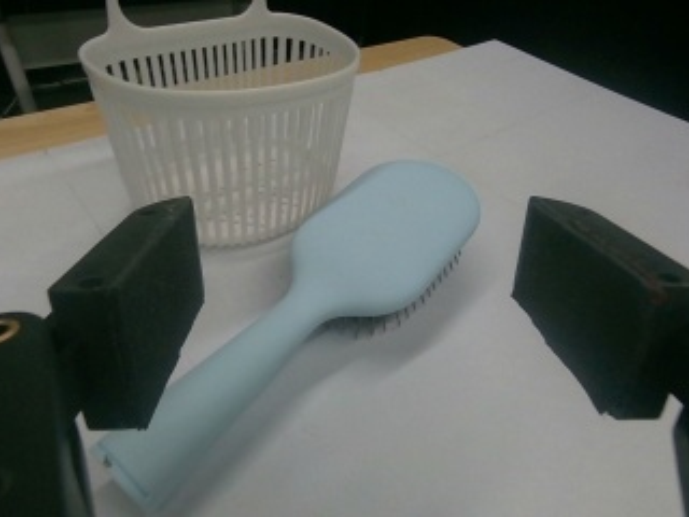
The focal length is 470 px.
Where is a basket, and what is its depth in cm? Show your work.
Position in the image: (257, 128)
Opposite edges: (106, 122), (345, 122)
Span in pixels = 345 − 106 = 239 px
Real span ≈ 12.0 cm
Distance from the camera = focal length × real span ÷ span in pixels = 470 × 12.0 ÷ 239 = 23.6 cm
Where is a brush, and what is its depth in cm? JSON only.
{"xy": [382, 240], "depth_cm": 22.6}
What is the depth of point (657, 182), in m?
0.382
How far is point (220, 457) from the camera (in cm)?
18.0
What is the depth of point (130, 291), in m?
0.075
